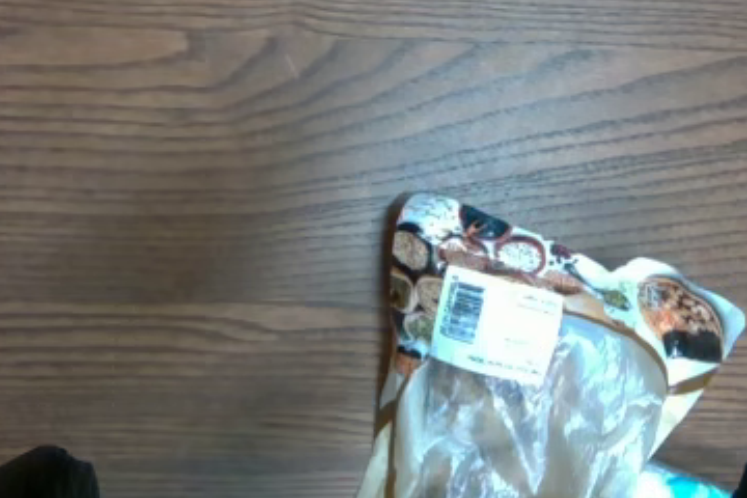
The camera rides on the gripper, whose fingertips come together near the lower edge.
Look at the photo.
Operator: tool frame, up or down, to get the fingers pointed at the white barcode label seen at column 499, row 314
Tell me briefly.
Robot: Move down.
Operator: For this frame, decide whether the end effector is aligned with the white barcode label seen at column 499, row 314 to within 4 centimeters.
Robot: No
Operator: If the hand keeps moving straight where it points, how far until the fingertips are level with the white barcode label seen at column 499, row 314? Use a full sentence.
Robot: To be level with the white barcode label seen at column 499, row 314, the gripper must still advance 0.161 meters.
